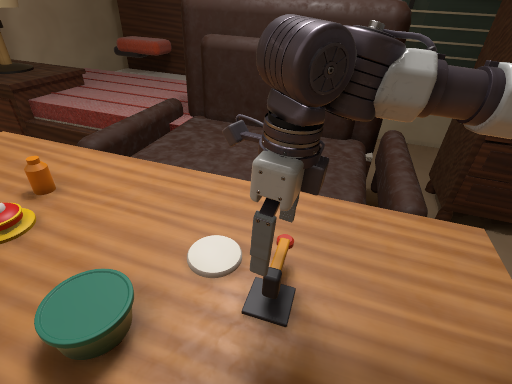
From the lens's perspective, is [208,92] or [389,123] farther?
[389,123]

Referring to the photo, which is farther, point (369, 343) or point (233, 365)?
point (369, 343)

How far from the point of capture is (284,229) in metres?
0.61

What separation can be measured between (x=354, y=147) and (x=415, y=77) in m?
1.21

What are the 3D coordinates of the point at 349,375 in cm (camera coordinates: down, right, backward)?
(23.4, 11.9, -37.2)

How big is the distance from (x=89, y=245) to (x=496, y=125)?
62.6 cm

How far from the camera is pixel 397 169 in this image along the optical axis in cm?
110.1

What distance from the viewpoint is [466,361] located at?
0.40m

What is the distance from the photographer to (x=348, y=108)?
29.9 cm

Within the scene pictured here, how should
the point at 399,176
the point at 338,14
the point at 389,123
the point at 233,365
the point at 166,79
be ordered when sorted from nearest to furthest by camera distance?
the point at 233,365 → the point at 399,176 → the point at 338,14 → the point at 166,79 → the point at 389,123

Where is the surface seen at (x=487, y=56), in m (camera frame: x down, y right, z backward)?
(-0.830, 1.418, -1.788)

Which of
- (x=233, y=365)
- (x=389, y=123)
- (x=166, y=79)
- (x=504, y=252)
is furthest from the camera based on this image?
(x=389, y=123)

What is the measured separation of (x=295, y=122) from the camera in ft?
0.91

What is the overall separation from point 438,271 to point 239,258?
0.36 m

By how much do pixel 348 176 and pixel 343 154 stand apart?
0.694 feet

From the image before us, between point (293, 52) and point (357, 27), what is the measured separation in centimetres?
8.8

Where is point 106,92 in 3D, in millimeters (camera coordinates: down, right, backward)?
(-718, -1079, -2108)

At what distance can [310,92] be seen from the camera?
0.26m

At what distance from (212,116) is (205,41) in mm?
380

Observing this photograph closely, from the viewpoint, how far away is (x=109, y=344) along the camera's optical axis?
0.38m

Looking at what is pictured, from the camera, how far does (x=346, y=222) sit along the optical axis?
638mm

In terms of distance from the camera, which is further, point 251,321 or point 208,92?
point 208,92

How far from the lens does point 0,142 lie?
2.910 feet
